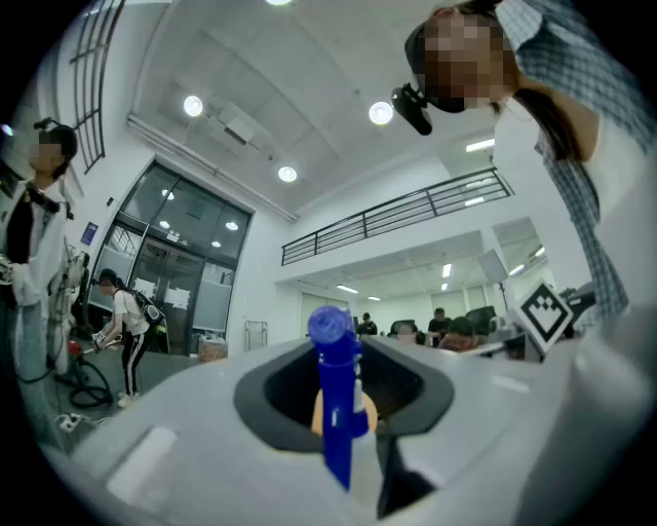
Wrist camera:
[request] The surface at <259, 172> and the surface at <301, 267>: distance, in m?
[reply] That's roughly 2.77 m.
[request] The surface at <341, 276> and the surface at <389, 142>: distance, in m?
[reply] That's roughly 3.39 m.
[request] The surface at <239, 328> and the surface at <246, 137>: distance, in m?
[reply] That's roughly 3.79 m.
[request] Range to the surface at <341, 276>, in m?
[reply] It's about 3.84 m away.
